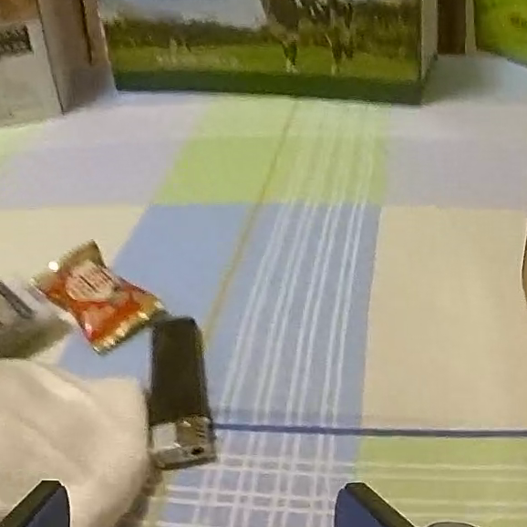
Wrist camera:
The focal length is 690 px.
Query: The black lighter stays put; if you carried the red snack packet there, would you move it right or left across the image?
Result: Right
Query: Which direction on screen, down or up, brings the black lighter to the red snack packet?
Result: Up
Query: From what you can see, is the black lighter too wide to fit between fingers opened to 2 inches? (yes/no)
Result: No
